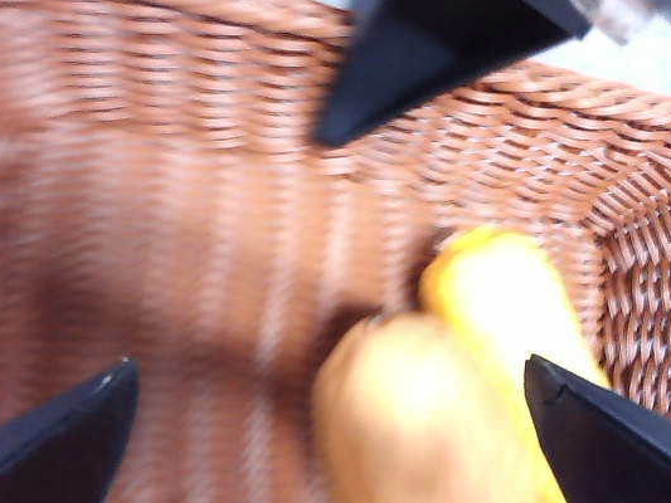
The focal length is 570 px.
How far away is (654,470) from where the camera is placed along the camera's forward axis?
8.0cm

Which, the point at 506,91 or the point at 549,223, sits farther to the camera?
the point at 549,223

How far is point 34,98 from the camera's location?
202 mm

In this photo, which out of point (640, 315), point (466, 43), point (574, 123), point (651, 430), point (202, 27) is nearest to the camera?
point (651, 430)

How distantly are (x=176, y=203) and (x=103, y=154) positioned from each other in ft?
0.104

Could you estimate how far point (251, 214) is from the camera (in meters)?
0.221

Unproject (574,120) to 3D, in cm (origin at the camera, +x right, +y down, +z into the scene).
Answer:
(9.1, -5.0, 21.9)

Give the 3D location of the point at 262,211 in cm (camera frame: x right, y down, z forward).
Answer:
(-2.8, -1.5, 22.2)

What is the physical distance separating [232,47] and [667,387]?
0.218 meters

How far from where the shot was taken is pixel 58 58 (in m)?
0.197

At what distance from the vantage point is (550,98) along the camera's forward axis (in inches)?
8.23

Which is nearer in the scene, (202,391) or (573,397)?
(573,397)

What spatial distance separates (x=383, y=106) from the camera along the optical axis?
18.5cm

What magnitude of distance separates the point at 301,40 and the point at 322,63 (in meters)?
0.011

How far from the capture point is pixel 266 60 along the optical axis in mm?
199

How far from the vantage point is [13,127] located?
20.1 centimetres

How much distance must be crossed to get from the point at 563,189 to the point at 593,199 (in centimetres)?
1.7

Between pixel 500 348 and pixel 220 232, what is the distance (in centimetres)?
11.1

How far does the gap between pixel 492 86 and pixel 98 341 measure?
164 millimetres

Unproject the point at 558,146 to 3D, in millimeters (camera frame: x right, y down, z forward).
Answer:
(89, -42, 230)

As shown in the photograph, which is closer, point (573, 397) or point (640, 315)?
point (573, 397)

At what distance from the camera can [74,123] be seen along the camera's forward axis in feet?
0.692

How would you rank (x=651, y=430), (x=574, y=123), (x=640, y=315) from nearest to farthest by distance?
(x=651, y=430) < (x=574, y=123) < (x=640, y=315)
